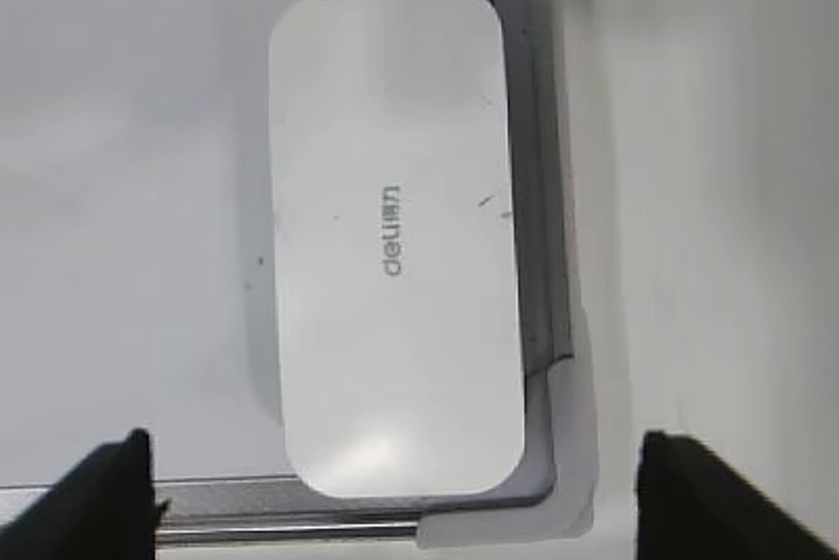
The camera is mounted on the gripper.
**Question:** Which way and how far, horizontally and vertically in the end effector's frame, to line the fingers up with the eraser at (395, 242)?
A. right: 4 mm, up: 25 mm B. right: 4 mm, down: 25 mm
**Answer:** B

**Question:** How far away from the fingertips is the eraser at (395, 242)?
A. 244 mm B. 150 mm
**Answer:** B

